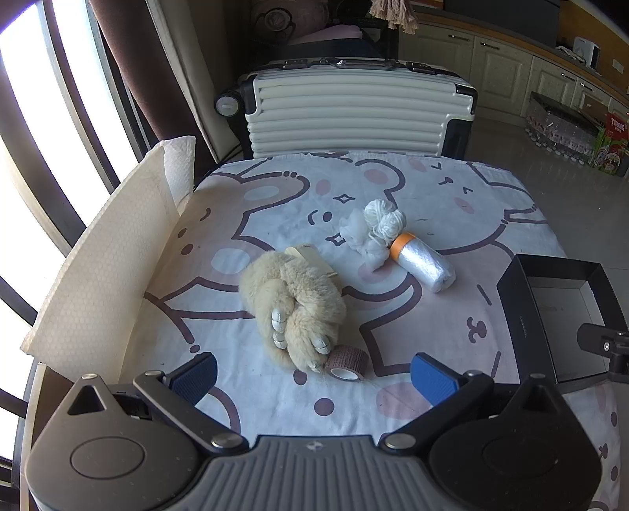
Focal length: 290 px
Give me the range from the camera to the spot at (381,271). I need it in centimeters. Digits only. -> 39.4
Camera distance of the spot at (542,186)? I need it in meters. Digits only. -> 0.811
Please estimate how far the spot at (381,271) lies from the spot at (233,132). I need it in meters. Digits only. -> 0.473
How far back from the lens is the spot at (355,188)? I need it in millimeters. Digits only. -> 510
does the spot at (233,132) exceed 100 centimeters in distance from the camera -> no
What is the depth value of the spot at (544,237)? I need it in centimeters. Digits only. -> 41.8
